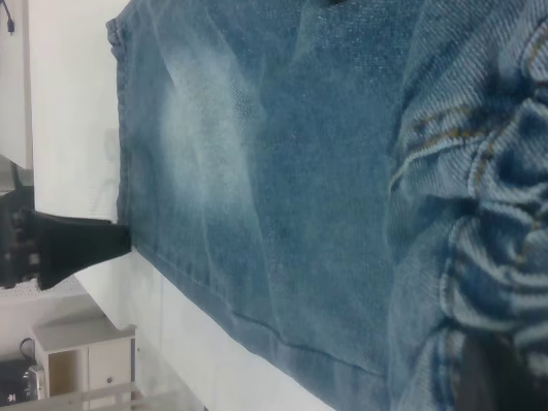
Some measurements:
1. closest to cam between pixel (265, 129) and pixel (15, 259)?
That would be pixel (265, 129).
2. Range to pixel (514, 184)?
It's roughly 15 centimeters from the lens.
3. Please verify whether the lens is less than 100 centimeters from pixel (36, 82). Yes or no?
Yes
